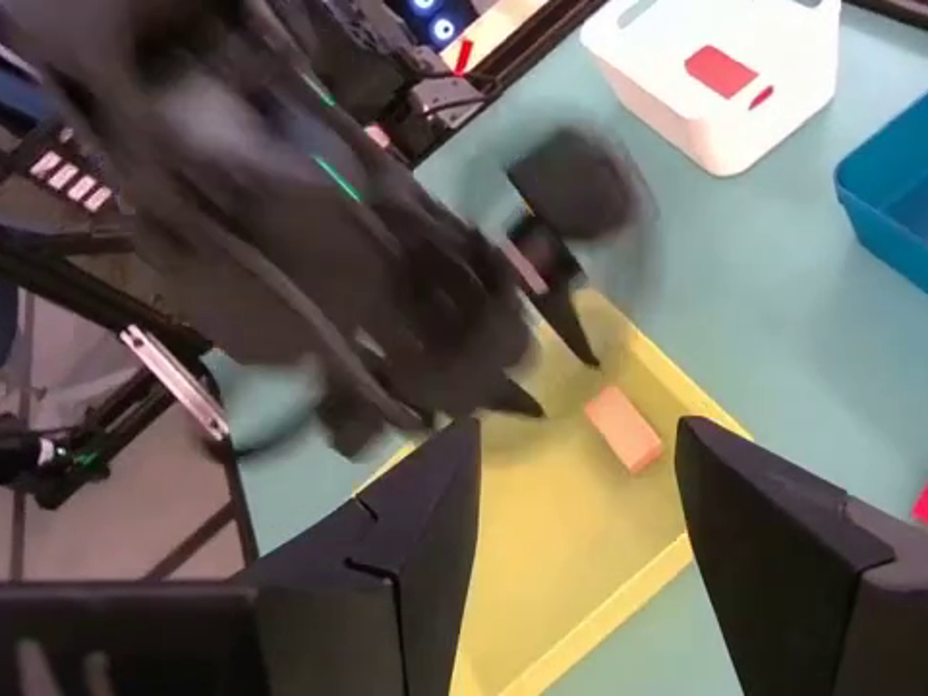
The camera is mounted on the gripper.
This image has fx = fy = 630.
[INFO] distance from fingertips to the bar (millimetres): 348
